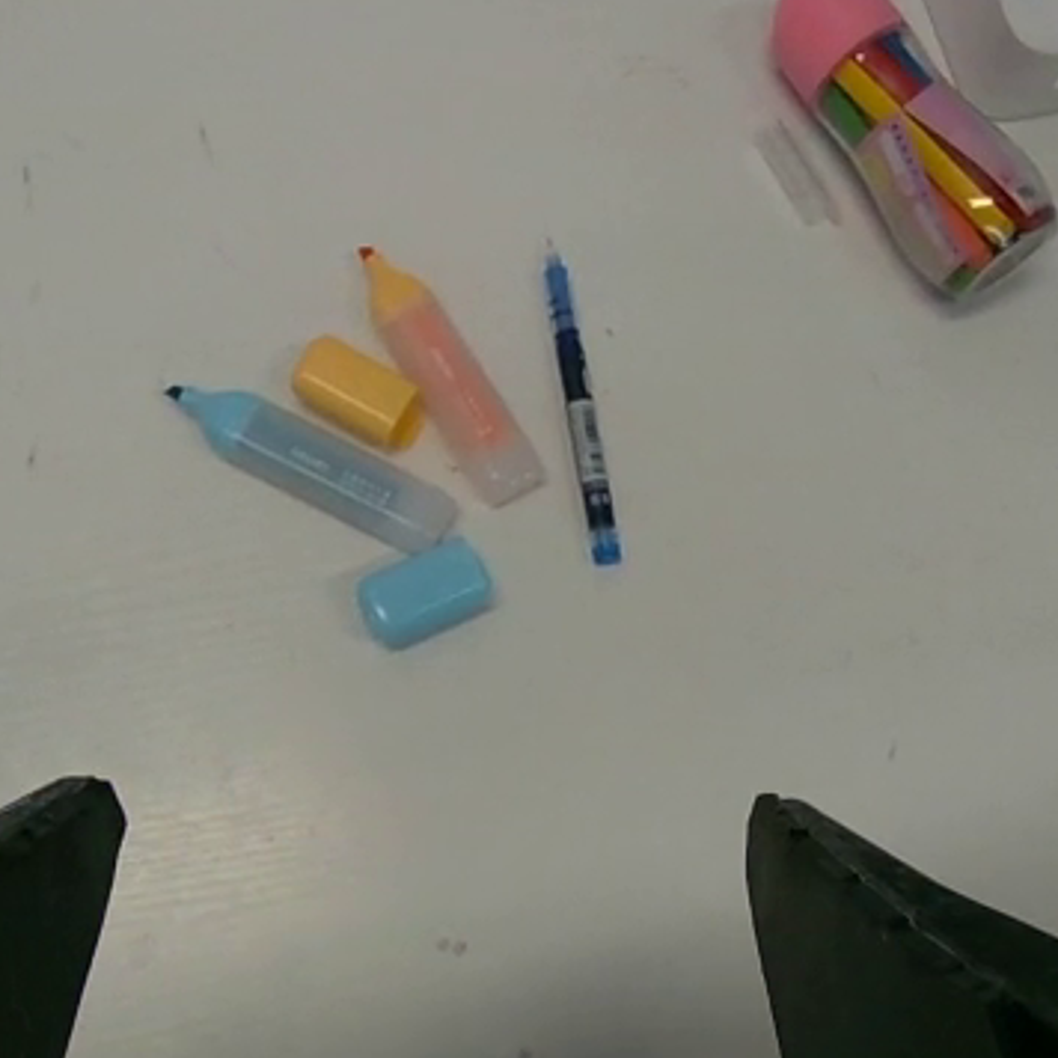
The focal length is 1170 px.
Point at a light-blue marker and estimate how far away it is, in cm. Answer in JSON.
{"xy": [251, 432], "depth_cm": 38.4}
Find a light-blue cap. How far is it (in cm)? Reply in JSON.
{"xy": [417, 598], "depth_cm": 37.4}
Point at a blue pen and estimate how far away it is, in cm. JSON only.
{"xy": [581, 411], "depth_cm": 40.4}
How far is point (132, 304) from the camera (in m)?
0.40
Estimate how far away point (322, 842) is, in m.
0.37
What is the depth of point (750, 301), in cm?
42.8
